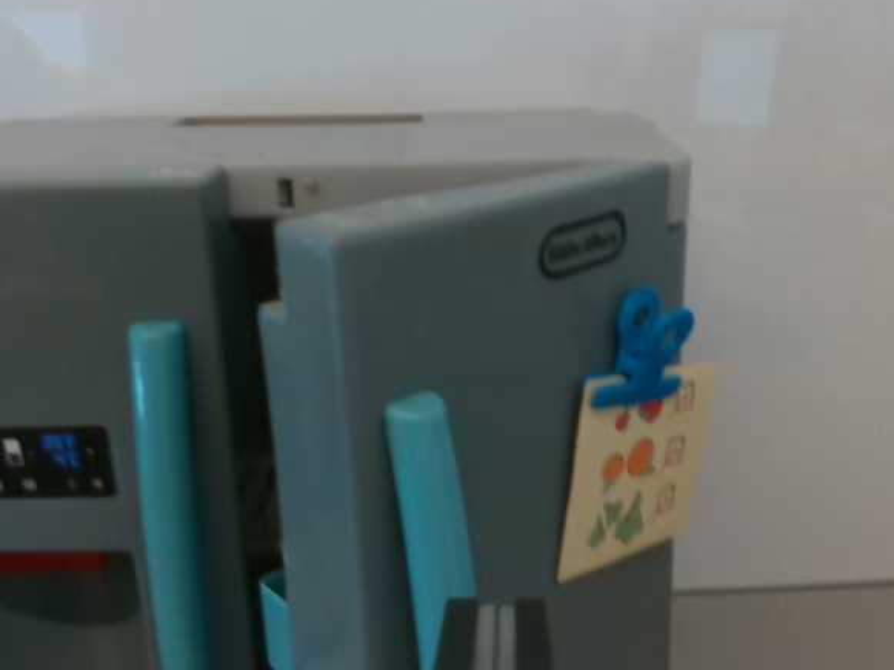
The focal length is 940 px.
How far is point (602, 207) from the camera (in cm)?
31.2
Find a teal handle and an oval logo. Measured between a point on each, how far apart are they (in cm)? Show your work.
Teal handle: pixel (159, 361), depth ≈ 30.3 cm
Oval logo: pixel (579, 245), depth ≈ 30.8 cm
Offset across the image ≈ 14.0 cm
Depth offset = 30.8 - 30.3 = 0.5 cm
Distance = √(offset across the image² + depth offset²) = √(14.0² + 0.5²) = 14.0 cm
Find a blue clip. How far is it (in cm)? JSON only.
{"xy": [651, 335], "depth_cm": 33.3}
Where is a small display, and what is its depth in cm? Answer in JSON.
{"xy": [50, 462], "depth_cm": 32.4}
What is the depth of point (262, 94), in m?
0.55
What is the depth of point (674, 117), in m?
0.56
